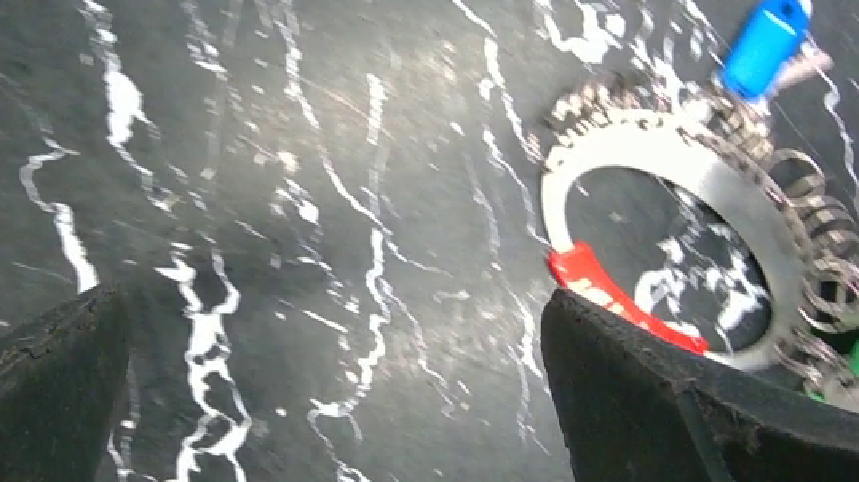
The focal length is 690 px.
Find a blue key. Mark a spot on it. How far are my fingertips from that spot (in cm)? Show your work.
Where the fingertips would meet: at (334, 298), depth ≈ 14.9 cm
Blue key: at (763, 24), depth ≈ 28.0 cm
Ahead = object depth − fingertip depth = 28.0 − 14.9 = 13.1 cm
Right of the fingertips ≈ 17.4 cm
Down from the fingertips ≈ -9.6 cm
Distance = √(ahead² + right² + down²) = √(13.1² + 17.4² + (-9.6)²) = 23.8 cm
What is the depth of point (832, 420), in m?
0.077
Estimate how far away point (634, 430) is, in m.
0.102
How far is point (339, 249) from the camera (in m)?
0.278
